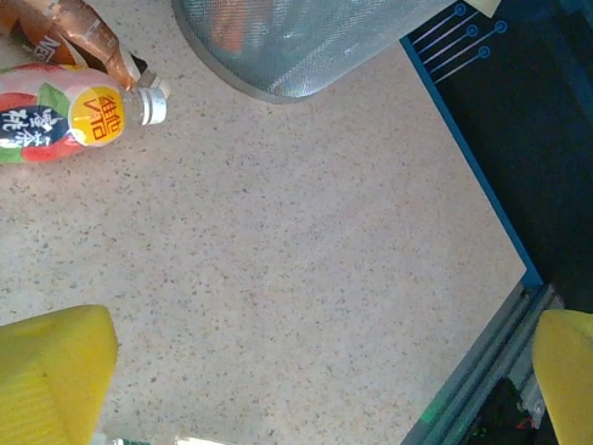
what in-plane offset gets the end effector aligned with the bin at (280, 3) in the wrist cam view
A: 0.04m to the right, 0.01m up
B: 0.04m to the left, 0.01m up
B
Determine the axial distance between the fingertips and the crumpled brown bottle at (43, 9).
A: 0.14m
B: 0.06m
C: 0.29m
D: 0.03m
C
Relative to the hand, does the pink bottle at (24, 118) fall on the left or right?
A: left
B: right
A
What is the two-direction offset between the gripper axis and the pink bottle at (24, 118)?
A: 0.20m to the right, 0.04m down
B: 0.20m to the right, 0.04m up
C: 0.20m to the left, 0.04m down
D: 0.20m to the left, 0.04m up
C
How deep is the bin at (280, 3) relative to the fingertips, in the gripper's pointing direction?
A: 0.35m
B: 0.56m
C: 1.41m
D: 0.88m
A
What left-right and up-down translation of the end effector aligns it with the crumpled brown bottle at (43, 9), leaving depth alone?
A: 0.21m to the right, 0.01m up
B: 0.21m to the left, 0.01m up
B
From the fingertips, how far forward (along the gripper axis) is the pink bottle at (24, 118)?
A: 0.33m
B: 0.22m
B
